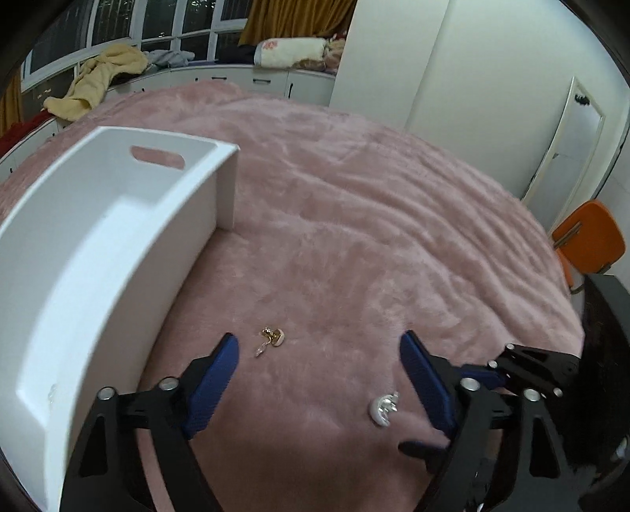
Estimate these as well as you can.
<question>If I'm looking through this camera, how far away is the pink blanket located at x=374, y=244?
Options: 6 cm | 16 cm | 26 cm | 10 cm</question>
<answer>26 cm</answer>
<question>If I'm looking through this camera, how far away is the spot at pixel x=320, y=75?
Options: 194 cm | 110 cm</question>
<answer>110 cm</answer>
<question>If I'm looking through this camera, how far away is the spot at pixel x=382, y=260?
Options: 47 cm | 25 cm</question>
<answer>25 cm</answer>
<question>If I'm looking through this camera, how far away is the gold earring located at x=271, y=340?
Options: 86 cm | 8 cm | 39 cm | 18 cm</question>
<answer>18 cm</answer>
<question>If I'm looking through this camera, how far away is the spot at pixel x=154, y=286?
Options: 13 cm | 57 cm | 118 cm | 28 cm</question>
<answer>13 cm</answer>
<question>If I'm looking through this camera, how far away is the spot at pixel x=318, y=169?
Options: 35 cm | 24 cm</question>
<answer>35 cm</answer>
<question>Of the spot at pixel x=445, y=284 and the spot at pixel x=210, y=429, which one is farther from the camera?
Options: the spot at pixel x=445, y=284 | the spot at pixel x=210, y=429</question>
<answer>the spot at pixel x=445, y=284</answer>
